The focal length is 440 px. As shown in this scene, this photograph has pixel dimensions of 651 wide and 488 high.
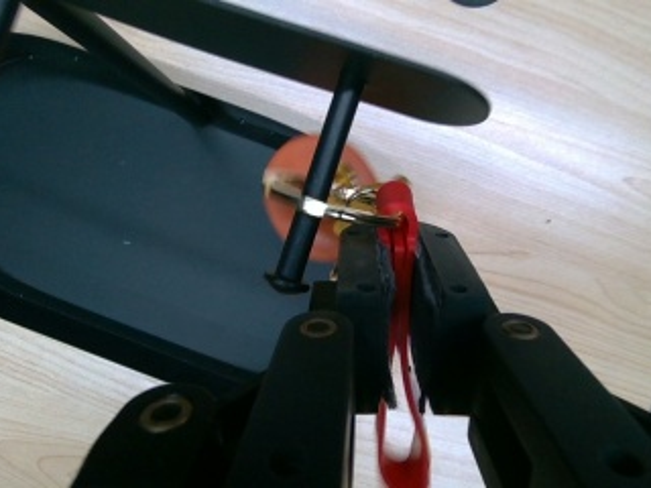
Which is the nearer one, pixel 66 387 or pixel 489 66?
pixel 489 66

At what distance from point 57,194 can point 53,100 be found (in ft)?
0.18

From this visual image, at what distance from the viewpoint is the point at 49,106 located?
0.28 m

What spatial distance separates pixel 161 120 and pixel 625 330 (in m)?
0.31

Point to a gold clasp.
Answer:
[334,208]

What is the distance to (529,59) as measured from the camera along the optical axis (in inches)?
10.01

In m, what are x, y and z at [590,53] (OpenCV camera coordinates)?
(0.159, -0.114, 0.251)

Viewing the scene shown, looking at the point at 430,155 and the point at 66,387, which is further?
the point at 66,387

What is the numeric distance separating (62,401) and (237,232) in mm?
153

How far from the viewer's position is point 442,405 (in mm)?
81

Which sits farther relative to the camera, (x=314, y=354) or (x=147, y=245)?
(x=147, y=245)

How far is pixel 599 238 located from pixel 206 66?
0.26m

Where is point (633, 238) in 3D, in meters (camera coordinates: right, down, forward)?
(0.186, -0.003, 0.252)

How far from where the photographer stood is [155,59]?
0.27m

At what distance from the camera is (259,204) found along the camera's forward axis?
26.8 centimetres

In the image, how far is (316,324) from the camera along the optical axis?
3.02 inches

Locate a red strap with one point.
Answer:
(399,306)

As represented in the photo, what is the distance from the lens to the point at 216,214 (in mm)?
271

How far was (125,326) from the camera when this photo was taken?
0.28 meters
